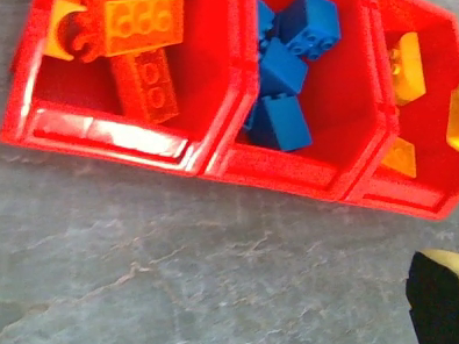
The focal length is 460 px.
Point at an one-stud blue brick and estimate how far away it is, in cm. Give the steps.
Location: (309, 21)
Opposite edges: (291, 4), (330, 47)
Apparent size = √((330 - 291)² + (47 - 4)²) = 58 px
Real size ≈ 4.6 cm
Depth = focal length · real size / apparent size = 460 · 4.6 / 58 = 36.5 cm
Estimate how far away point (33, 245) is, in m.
0.255
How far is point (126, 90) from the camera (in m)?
0.286
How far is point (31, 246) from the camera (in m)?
0.255
